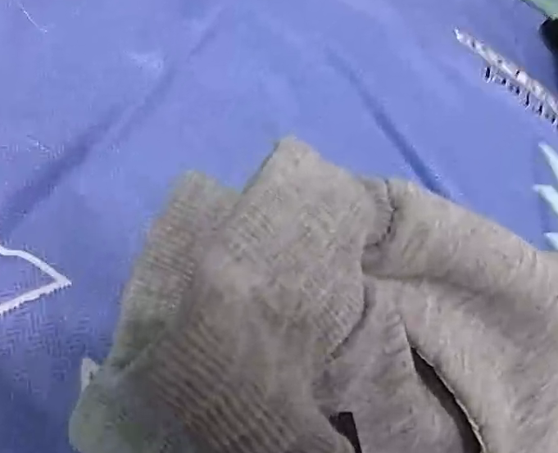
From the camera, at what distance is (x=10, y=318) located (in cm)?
14.1

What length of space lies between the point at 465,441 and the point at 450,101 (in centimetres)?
28.8

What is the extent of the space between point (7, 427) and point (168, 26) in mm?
238

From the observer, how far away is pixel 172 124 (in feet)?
0.768

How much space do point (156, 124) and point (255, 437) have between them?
179mm

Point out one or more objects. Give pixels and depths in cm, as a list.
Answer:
- blue patterned bedsheet (126, 49): 25.4 cm

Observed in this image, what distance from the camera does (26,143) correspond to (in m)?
0.190

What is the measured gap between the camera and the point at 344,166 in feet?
0.872

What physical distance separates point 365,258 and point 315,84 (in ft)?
0.642

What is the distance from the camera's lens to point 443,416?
127 mm

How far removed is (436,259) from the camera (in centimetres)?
13.7

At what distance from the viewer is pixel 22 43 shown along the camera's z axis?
22.4cm

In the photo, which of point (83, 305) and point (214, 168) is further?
point (214, 168)

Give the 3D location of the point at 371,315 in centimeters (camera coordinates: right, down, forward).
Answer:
(2.3, 2.2, 12.2)

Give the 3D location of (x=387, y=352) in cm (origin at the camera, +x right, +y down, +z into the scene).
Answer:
(2.7, 3.1, 12.2)

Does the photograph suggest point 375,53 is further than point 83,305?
Yes

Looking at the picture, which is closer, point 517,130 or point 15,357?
point 15,357

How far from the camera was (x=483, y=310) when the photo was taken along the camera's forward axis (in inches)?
5.77
